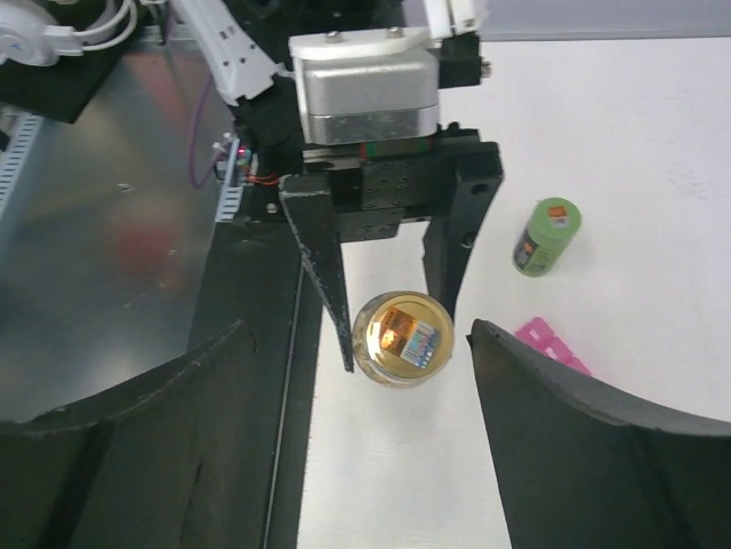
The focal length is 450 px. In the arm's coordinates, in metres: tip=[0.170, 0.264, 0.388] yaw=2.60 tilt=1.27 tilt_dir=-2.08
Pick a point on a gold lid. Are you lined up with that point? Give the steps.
Gold lid: pixel (404, 342)
Spot straight below the gripper: (372, 361)
Error right in the picture ≈ 0.014 m
Error up in the picture ≈ 0.008 m
Picture right, in the arm's axes = (cos(yaw), sin(yaw)) = (cos(2.60), sin(2.60)) = (-0.857, 0.516)
Picture up, in the arm's axes = (-sin(yaw), cos(yaw)) = (-0.516, -0.857)
Move = error right × picture right + error up × picture up = 0.014 × (-0.857, 0.516) + 0.008 × (-0.516, -0.857) = (-0.016, 0.000) m
Goal = tip + move = (0.170, 0.264) + (-0.016, 0.000) = (0.154, 0.264) m
Length of the move = √((-0.016)² + 0.000²) = 0.016 m
Lined up (within 0.02 m)? 0.016 < 0.02, so yes
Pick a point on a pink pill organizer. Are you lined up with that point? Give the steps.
Pink pill organizer: pixel (537, 334)
Spot straight below the gripper: (372, 361)
Error right in the picture ≈ 0.164 m
Error up in the picture ≈ 0.093 m
Picture right, in the arm's axes = (cos(yaw), sin(yaw)) = (cos(2.60), sin(2.60)) = (-0.857, 0.516)
Picture up, in the arm's axes = (-sin(yaw), cos(yaw)) = (-0.516, -0.857)
Move = error right × picture right + error up × picture up = 0.164 × (-0.857, 0.516) + 0.093 × (-0.516, -0.857) = (-0.189, 0.005) m
Goal = tip + move = (0.170, 0.264) + (-0.189, 0.005) = (-0.019, 0.269) m
Length of the move = √((-0.189)² + 0.005²) = 0.189 m
Lined up (within 0.02 m)? 0.189 ≥ 0.02, so no
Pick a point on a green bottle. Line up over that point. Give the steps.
Green bottle: pixel (554, 223)
Spot straight below the gripper: (372, 361)
Error right in the picture ≈ 0.173 m
Error up in the picture ≈ 0.188 m
Picture right, in the arm's axes = (cos(yaw), sin(yaw)) = (cos(2.60), sin(2.60)) = (-0.857, 0.516)
Picture up, in the arm's axes = (-sin(yaw), cos(yaw)) = (-0.516, -0.857)
Move = error right × picture right + error up × picture up = 0.173 × (-0.857, 0.516) + 0.188 × (-0.516, -0.857) = (-0.245, -0.072) m
Goal = tip + move = (0.170, 0.264) + (-0.245, -0.072) = (-0.075, 0.192) m
Length of the move = √((-0.245)² + (-0.072)²) = 0.255 m
Lined up already (within 0.02 m)? 0.255 ≥ 0.02, so no
